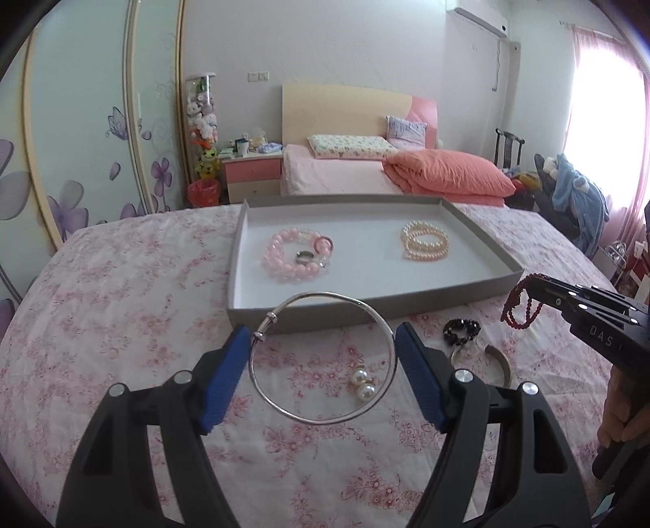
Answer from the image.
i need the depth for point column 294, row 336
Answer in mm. I'd say 203 millimeters.
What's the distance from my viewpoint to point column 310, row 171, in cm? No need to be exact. 146 centimeters or so.
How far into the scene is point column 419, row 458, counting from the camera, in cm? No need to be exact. About 12 centimeters.
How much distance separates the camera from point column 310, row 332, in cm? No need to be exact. Roughly 21 centimeters from the viewpoint.
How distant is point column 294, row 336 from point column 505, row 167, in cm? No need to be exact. Looks like 287 centimeters.
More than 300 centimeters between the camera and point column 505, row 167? no
